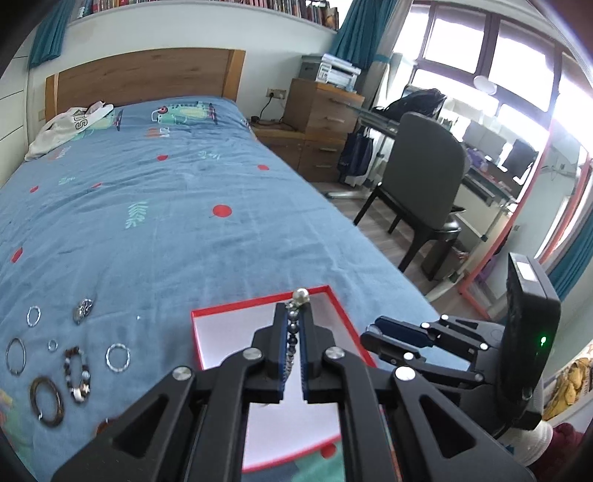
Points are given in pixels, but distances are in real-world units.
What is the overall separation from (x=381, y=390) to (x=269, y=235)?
404 millimetres

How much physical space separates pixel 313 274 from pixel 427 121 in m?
0.830

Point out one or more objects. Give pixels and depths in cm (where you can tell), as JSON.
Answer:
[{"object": "silver chain necklace", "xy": [299, 297]}, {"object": "grey chair", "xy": [419, 178], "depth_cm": 86.0}]

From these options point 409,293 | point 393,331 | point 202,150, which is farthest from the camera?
point 202,150

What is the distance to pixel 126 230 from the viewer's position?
1.200 ft

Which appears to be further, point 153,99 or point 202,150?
point 153,99

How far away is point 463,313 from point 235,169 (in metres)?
1.488

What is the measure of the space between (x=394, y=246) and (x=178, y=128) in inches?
58.66

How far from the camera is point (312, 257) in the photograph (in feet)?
1.412

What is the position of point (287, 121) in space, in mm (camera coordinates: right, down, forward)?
(-53, -1074, 1700)

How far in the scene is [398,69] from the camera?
4.418 feet

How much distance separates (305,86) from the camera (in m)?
1.398

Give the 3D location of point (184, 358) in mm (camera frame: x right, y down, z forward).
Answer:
(-139, 138, 239)

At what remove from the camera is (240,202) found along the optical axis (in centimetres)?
52.8

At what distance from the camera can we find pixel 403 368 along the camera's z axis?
6.5 centimetres

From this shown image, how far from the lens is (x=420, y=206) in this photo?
0.899m

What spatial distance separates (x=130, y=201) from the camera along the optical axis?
1.424 feet

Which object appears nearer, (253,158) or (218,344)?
(218,344)
